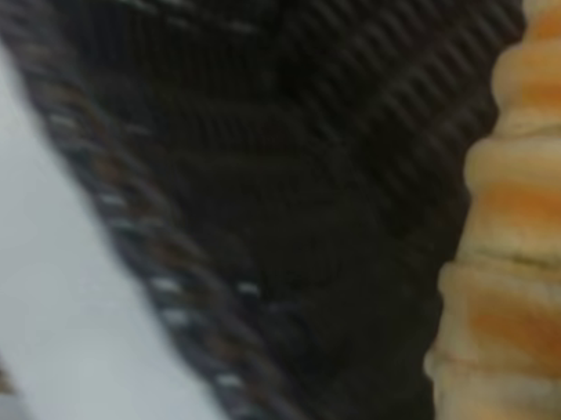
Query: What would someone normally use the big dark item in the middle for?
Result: holding or storing things
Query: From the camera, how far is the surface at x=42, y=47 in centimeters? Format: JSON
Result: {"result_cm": 19.2}
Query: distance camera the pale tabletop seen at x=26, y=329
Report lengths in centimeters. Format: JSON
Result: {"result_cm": 28.9}
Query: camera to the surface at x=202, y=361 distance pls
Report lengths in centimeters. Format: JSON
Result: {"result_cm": 16.8}
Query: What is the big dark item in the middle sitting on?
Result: a white surface
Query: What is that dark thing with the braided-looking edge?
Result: It looks like a dark woven basket.
